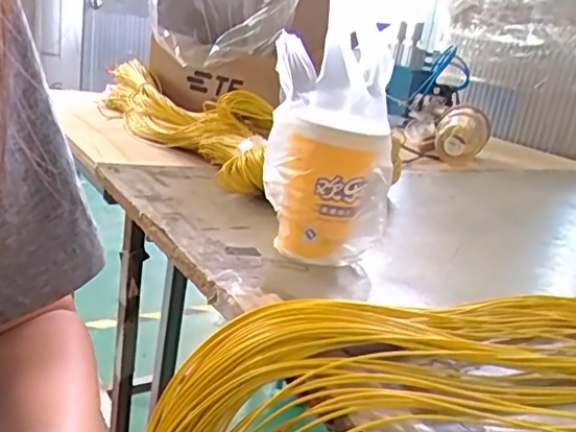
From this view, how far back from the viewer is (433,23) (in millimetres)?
1999

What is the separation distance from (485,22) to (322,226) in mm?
1391

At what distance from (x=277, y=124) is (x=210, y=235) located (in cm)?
11.9

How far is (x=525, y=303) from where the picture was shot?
486 mm

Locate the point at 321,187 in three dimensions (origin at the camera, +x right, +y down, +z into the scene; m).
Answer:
(0.029, -0.025, 0.502)

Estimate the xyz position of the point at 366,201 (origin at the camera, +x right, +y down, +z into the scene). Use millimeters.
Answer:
(69, -12, 516)

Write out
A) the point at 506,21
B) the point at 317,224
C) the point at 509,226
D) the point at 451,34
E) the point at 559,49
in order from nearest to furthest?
the point at 317,224 < the point at 509,226 < the point at 559,49 < the point at 506,21 < the point at 451,34

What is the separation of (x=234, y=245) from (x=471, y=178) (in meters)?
0.614

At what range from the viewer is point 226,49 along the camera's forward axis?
1005 mm

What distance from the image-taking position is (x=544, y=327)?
467 mm

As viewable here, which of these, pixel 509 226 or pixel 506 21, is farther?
pixel 506 21

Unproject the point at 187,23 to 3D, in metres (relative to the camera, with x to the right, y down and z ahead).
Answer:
(-0.176, -0.336, 1.023)

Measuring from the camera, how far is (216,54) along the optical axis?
101.2 centimetres

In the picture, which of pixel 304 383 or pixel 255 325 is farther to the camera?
pixel 255 325

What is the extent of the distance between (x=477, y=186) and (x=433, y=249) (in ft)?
1.123

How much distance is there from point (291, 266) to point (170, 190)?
203mm

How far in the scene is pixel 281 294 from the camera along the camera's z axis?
0.452m

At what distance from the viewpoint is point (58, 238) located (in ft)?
0.986

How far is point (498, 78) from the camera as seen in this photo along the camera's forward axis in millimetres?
1563

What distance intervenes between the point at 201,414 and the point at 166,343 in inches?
19.60

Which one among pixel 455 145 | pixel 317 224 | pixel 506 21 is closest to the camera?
pixel 317 224

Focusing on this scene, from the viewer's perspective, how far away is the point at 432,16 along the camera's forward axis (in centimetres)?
202.8

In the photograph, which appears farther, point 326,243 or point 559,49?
point 559,49
